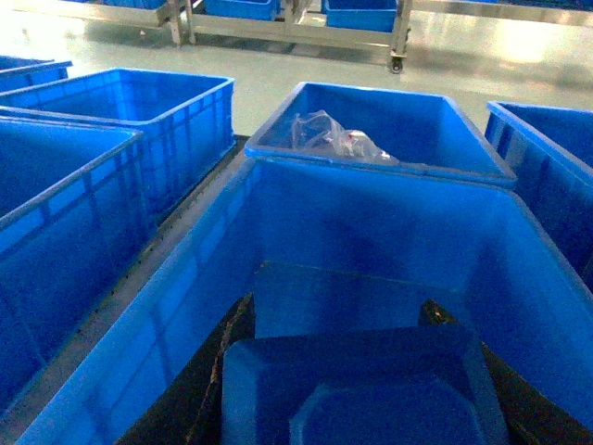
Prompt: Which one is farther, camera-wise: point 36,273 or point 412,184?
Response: point 412,184

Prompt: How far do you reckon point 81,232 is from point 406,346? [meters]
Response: 0.434

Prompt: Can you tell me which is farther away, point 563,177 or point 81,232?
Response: point 563,177

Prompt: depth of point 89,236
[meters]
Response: 0.427

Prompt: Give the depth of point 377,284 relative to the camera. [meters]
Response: 0.506

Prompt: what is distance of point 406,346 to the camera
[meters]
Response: 0.067

